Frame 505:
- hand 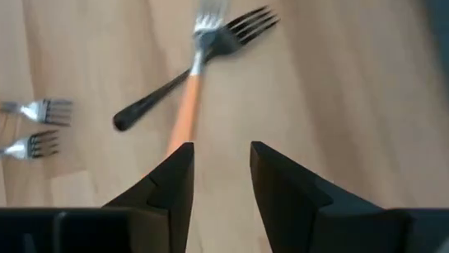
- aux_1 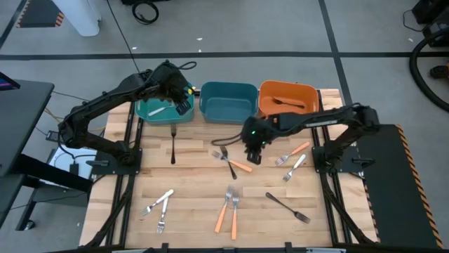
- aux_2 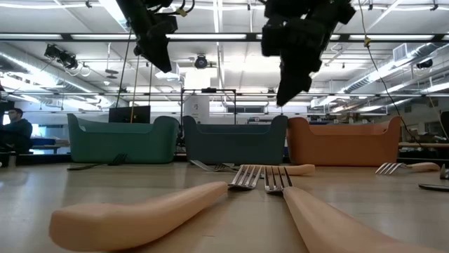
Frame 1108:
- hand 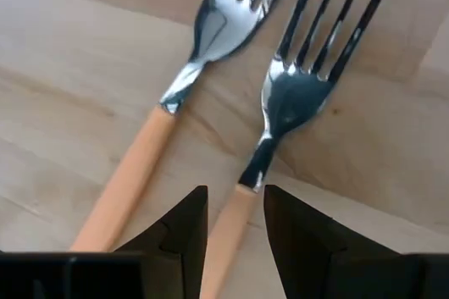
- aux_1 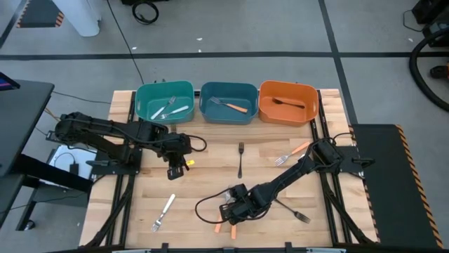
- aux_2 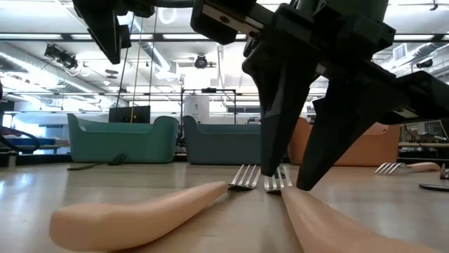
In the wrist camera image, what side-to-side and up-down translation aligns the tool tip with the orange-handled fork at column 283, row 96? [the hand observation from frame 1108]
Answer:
1cm to the right / 4cm up
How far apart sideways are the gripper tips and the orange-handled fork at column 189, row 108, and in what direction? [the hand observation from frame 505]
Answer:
2cm to the left
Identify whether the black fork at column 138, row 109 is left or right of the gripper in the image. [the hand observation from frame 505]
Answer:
left
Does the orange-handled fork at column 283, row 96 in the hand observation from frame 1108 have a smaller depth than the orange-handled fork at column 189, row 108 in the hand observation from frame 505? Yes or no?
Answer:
yes
